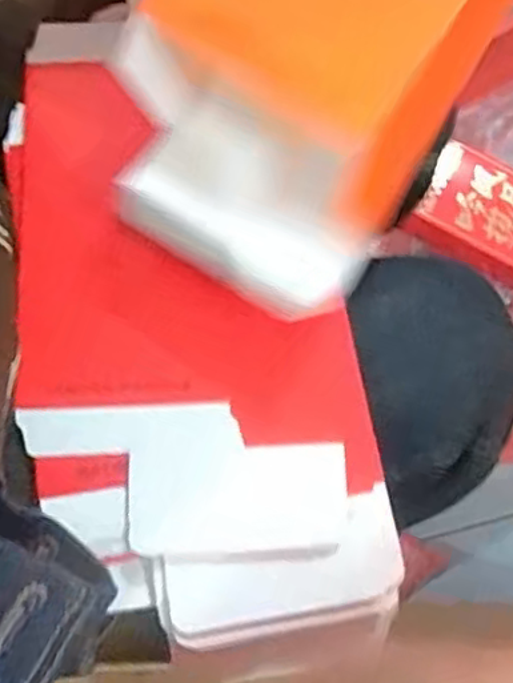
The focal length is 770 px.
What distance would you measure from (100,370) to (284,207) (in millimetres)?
111

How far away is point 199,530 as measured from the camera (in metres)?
0.32

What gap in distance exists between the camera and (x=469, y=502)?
0.76m

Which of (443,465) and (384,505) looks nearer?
(384,505)

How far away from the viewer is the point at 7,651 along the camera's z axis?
8.15 inches

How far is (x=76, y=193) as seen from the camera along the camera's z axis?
1.150 feet

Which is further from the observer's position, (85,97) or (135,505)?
(85,97)

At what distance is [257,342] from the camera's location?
341 mm

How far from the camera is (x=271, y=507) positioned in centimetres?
32.5

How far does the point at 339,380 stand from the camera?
0.34 metres

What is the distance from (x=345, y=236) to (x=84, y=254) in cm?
12.2

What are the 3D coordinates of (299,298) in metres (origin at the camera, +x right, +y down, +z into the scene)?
(0.016, -0.016, 0.295)

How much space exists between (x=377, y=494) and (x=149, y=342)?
119 mm

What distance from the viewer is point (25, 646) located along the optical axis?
21.1 centimetres

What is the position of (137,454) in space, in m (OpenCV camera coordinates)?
(-0.050, 0.048, 0.333)

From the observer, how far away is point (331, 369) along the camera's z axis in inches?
13.31

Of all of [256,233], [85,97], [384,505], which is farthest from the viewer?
[85,97]

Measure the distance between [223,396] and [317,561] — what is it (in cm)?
8.0

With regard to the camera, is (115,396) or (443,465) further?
(443,465)

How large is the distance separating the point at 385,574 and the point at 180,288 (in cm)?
15.0

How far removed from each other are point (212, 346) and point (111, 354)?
0.04 meters

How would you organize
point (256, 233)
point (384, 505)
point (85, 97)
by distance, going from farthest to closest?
point (85, 97) > point (384, 505) > point (256, 233)

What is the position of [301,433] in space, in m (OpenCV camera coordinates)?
(0.020, 0.040, 0.335)
